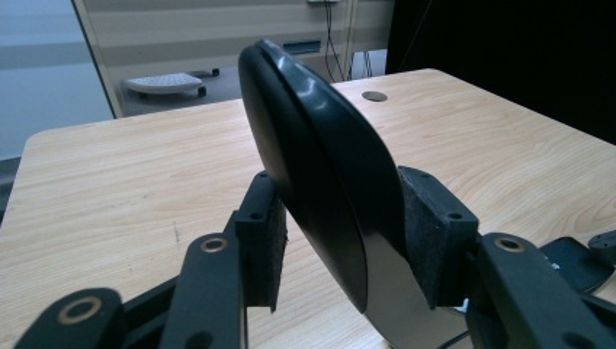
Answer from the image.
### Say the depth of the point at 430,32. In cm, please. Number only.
140.7

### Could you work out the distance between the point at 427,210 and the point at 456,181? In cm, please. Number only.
36.4

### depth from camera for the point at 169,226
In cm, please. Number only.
32.1

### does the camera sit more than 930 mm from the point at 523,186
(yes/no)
no

